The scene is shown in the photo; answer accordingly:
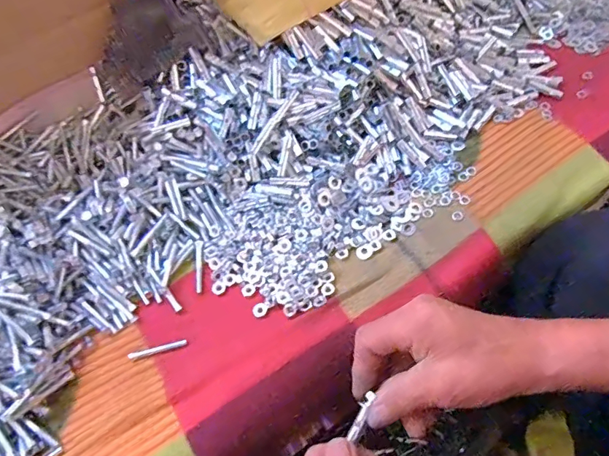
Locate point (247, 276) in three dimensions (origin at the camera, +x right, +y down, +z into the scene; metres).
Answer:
(-0.060, 0.051, 0.492)

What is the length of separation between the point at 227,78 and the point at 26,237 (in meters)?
0.28

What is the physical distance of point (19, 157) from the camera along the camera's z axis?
60.0cm

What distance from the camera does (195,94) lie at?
53.4cm

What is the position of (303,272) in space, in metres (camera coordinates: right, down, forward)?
(-0.001, 0.047, 0.478)

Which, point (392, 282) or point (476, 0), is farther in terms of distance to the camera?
point (476, 0)

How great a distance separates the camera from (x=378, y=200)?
20.11 inches

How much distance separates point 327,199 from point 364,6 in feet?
0.78

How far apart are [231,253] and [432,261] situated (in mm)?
216

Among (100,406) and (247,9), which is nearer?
(100,406)

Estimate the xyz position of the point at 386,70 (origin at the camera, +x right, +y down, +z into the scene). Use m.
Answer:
(0.097, -0.186, 0.533)

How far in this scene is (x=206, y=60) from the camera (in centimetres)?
54.1

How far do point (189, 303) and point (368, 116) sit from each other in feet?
0.95

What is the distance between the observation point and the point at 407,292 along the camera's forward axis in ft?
1.49

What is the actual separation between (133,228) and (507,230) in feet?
1.34

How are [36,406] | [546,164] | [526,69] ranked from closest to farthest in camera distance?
1. [36,406]
2. [546,164]
3. [526,69]

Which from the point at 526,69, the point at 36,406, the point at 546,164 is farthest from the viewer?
the point at 526,69

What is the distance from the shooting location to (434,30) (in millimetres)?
570

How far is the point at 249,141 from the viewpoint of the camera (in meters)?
0.52

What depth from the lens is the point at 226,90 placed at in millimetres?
528

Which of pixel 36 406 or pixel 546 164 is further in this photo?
pixel 546 164

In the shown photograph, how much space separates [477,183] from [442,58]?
171mm

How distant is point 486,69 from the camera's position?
0.56 m
